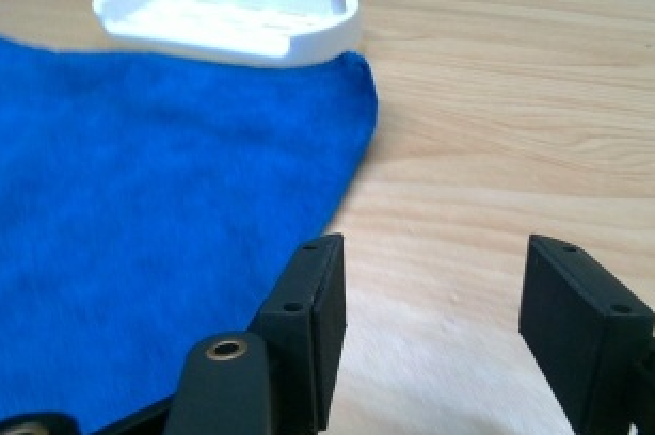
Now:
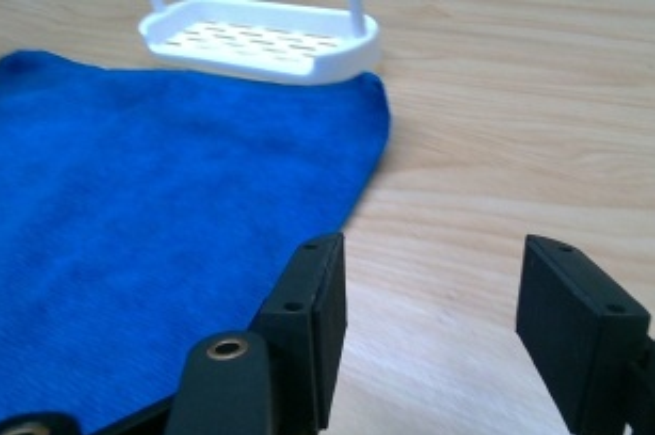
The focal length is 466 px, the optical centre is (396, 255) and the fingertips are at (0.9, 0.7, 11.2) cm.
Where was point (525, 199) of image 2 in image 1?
[527, 189]
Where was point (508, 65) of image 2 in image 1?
[499, 46]
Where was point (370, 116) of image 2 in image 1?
[355, 101]
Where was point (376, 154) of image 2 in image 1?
[363, 143]
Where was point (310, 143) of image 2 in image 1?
[289, 133]
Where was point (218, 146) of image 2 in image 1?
[186, 136]
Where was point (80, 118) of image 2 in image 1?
[27, 106]
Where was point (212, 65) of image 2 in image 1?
[176, 45]
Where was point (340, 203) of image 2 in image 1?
[325, 198]
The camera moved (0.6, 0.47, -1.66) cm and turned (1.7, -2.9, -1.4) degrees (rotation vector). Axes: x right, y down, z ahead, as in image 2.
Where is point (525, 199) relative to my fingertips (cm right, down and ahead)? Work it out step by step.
Match in image 1: (527, 189)
Lens distortion: small
With the camera's turn undone = (527, 189) rotated by (-1.7, 2.9, 1.4) degrees = (554, 206)
Parallax in x = 554 - 525 = 29 px
Pixels from centre = 554 - 396 = 158 px
Depth = (focal length × move right - pixels from centre × move ahead) / parallax = (466 × 0.6 - 158 × (-1.66)) / 29 = (279.6 - (-262.28)) / 29 = 541.88 / 29 = 18.7 cm
Right of the camera = (x - centre x) × depth / focal length = (525 - 396) × 18.7 / 466 = 5.2 cm
Down from the camera = (y - centre y) × depth / focal length = (199 - 255) × 18.7 / 466 = -2.2 cm
Offset = (right, down, depth) - fingertips = (5.2, -2.2, 18.7) - (0.9, 0.7, 11.2) = (4.3, -2.9, 7.5) cm
Would closing now pinch that exact spot? no
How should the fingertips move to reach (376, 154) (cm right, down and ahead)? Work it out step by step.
Match in image 1: (363, 143)
Lens distortion: small
With the camera's turn undone = (363, 143) rotated by (-1.7, 2.9, 1.4) degrees = (389, 157)
Parallax in x = 389 - 376 = 13 px
Pixels from centre = 389 - 396 = -7 px
Depth = (focal length × move right - pixels from centre × move ahead) / parallax = (466 × 0.6 - (-7) × (-1.66)) / 13 = (279.6 - 11.62) / 13 = 267.98 / 13 = 20.6 cm
Right of the camera = (x - centre x) × depth / focal length = (376 - 396) × 20.6 / 466 = -0.9 cm
Down from the camera = (y - centre y) × depth / focal length = (154 - 255) × 20.6 / 466 = -4.5 cm
Offset = (right, down, depth) - fingertips = (-0.9, -4.5, 20.6) - (0.9, 0.7, 11.2) = (-1.8, -5.2, 9.4) cm
Would closing now pinch that exact spot? no
